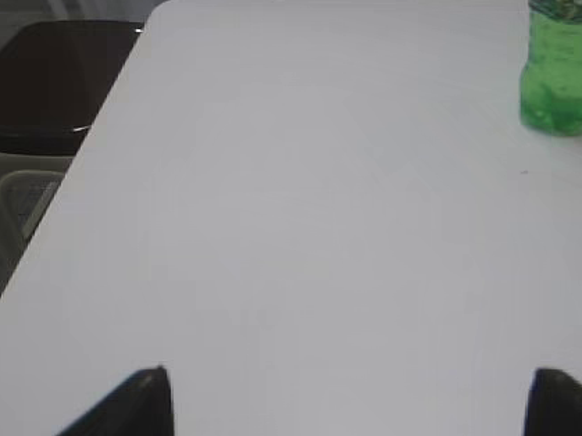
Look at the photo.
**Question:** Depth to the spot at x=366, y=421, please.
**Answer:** Approximately 13.1 inches.

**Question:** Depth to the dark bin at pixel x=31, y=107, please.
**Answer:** Approximately 30.0 inches.

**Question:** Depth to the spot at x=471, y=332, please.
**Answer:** Approximately 14.1 inches.

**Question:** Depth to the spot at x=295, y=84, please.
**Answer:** Approximately 20.7 inches.

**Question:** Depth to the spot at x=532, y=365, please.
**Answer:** Approximately 13.4 inches.

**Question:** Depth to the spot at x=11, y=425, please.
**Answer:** Approximately 14.2 inches.

